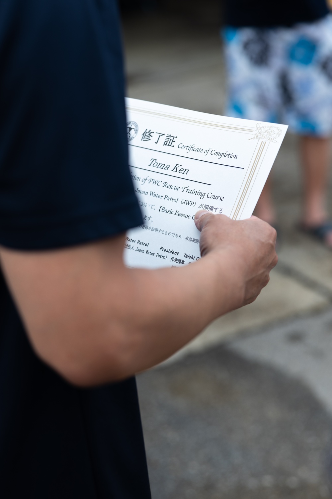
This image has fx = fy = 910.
(1) quick check: the point at (15, 329) or the point at (57, 153) closer to cam?
a. the point at (57, 153)
b. the point at (15, 329)
Solution: a
(2) Where along the depth axis is the white certificate paper at (191, 176), counting from the camera?
a. 113.9 cm
b. 242.0 cm
c. 53.6 cm
Solution: a
(3) What's the camera's distance to the point at (93, 46)?
a. 38.2 cm
b. 128.9 cm
c. 85.9 cm
d. 57.3 cm
Solution: c
(4) depth from camera for the point at (103, 119)
a. 155.3 cm
b. 86.9 cm
c. 48.7 cm
Solution: b
(5) Using depth, how far is the point at (15, 329) from the point at (57, 153)?
a. 24.6 cm
b. 42.4 cm
Solution: a
(6) Find the real distance, not the image one, between the point at (103, 119) and the white certificate paper at (191, 176).
a. 28.6 cm
b. 13.3 cm
Solution: a
